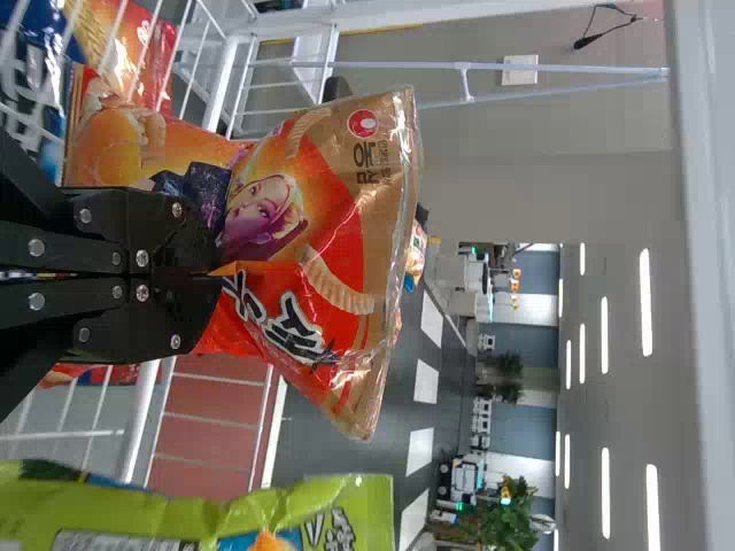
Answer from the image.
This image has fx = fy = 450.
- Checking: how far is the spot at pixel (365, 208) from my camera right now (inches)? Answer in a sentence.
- In camera coordinates, the spot at pixel (365, 208) has a depth of 6.5 in.
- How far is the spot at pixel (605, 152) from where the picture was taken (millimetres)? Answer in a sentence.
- Measured from the camera, the spot at pixel (605, 152) is 1392 mm away.
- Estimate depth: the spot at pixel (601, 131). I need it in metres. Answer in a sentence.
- Looking through the camera, the spot at pixel (601, 131) is about 1.402 m away.
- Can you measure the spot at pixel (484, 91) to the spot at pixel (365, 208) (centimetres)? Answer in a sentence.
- The direct distance between the spot at pixel (484, 91) and the spot at pixel (365, 208) works out to 160.5 cm.
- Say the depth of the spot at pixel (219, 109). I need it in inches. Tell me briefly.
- The depth of the spot at pixel (219, 109) is 14.9 in.
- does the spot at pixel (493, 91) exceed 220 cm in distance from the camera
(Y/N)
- N
